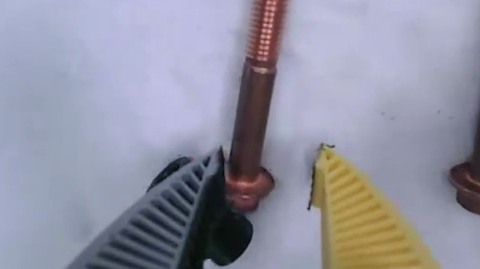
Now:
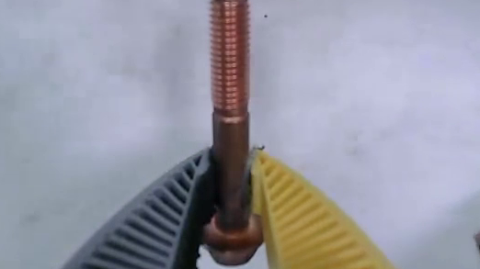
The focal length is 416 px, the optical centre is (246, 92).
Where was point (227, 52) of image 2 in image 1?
moved
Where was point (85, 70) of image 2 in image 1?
out of view
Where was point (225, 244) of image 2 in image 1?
moved
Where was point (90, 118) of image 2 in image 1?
out of view
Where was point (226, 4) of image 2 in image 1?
moved
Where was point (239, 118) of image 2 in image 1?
moved
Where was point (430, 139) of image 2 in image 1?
out of view
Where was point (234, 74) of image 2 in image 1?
moved
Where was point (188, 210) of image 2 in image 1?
on the gripper
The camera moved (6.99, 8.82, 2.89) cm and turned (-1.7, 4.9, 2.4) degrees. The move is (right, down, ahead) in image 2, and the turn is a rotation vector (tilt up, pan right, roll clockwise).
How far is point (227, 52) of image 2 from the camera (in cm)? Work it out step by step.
Same point in image 1: it moved, so can't triangulate
Depth ≈ 10.3 cm
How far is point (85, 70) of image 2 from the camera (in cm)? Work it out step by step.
Same point in image 1: out of view, so can't triangulate
Depth ≈ 12.9 cm
